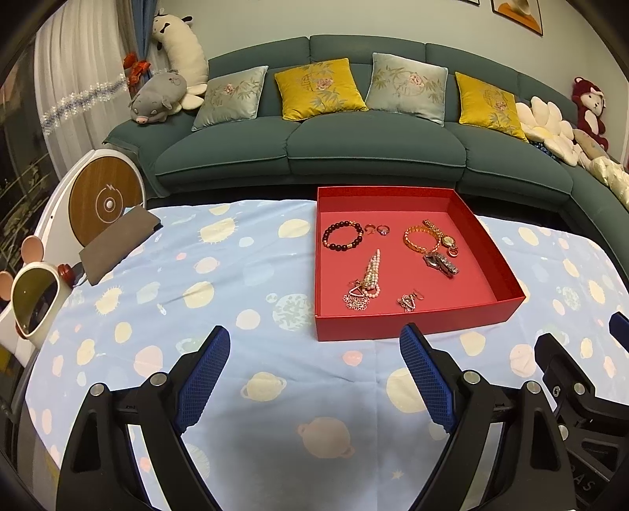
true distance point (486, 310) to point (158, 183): 1.380 m.
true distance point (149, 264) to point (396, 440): 0.434 m.
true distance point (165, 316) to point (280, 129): 0.914 m.
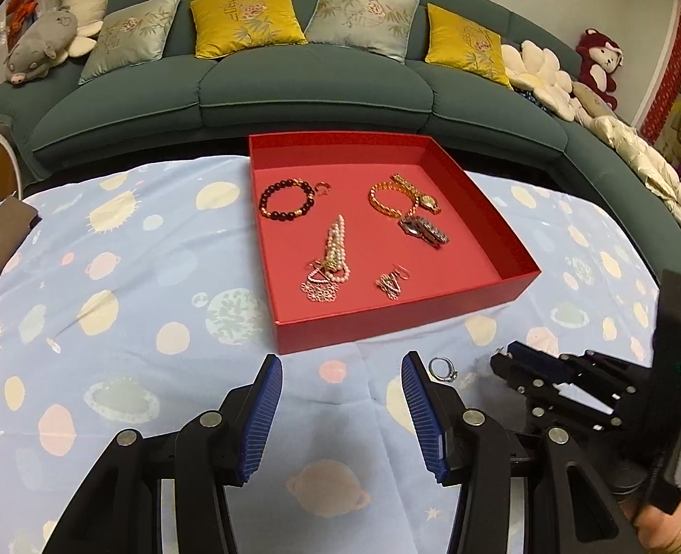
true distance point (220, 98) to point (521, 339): 0.876 m.
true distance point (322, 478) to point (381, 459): 0.042 m.
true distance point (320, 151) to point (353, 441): 0.313 m.
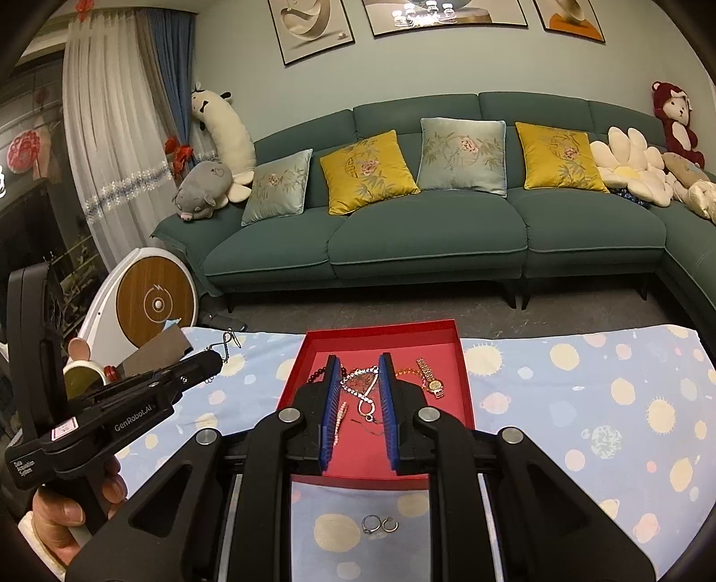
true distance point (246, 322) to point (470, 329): 1.082 m.
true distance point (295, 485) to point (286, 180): 1.369 m.
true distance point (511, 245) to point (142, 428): 0.947 m.
